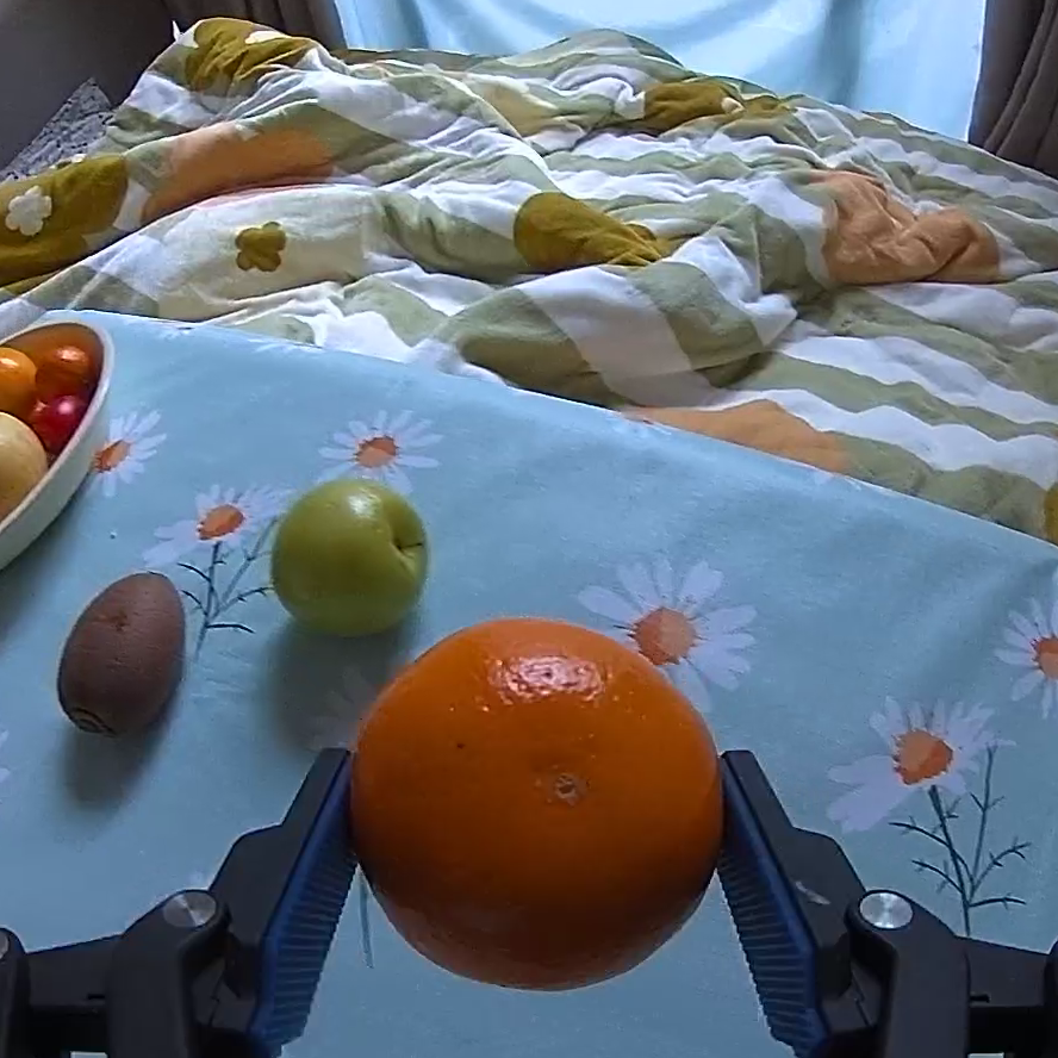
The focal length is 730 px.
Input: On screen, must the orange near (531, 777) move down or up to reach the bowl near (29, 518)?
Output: Up
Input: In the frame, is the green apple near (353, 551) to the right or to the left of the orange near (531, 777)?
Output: Left
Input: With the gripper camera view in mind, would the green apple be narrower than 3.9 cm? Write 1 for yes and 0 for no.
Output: 0
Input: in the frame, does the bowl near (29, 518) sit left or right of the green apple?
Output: Left
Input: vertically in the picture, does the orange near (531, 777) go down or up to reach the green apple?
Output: Up
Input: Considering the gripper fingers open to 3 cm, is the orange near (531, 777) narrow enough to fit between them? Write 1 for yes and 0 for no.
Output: 0
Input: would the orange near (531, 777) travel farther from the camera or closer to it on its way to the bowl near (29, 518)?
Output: Farther
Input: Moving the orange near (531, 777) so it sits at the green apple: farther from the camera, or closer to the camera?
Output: Farther
